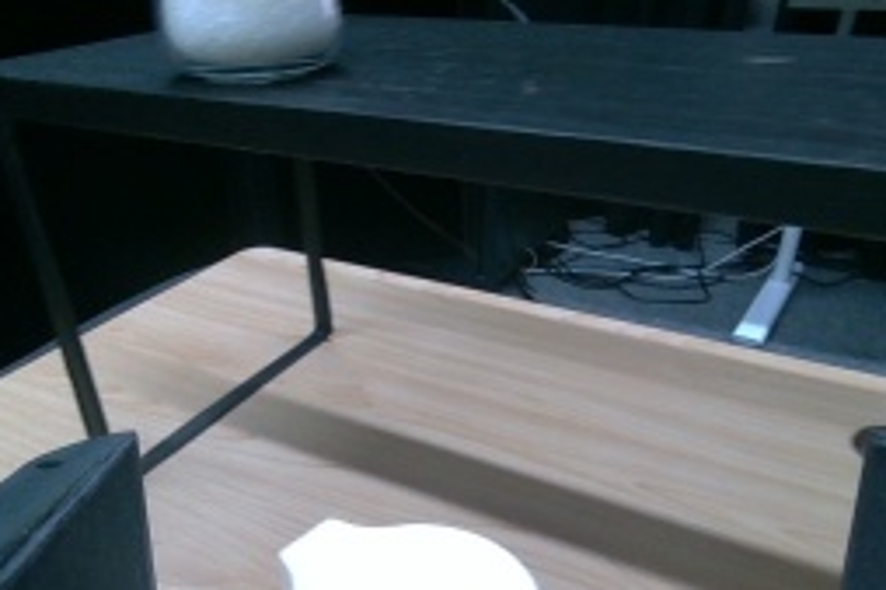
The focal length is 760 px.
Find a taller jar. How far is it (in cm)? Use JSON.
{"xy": [245, 29], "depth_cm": 25.7}
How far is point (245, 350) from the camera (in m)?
0.542
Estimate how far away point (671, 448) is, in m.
0.432
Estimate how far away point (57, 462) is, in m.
0.082
